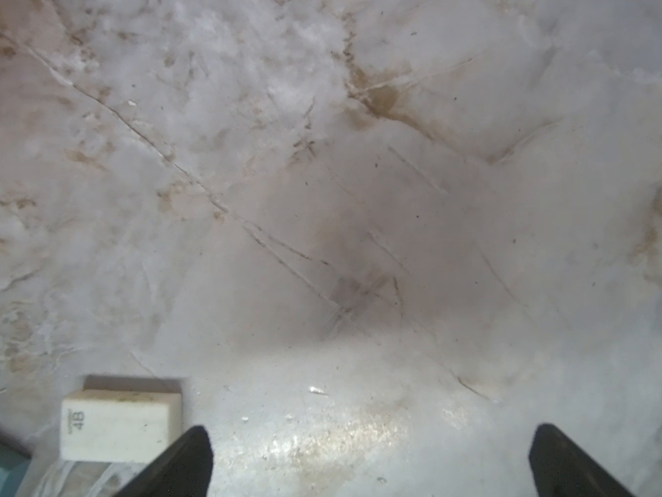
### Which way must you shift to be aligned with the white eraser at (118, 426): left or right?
The white eraser at (118, 426)? left.

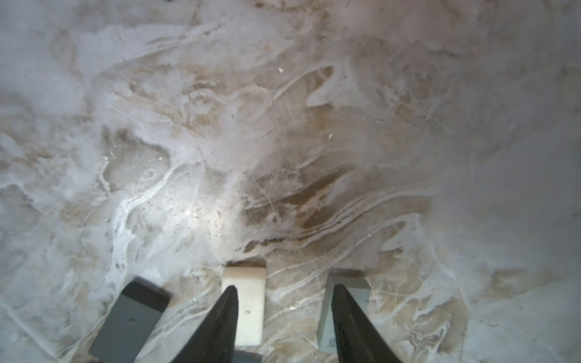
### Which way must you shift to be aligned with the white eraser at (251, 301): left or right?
The white eraser at (251, 301)? left.

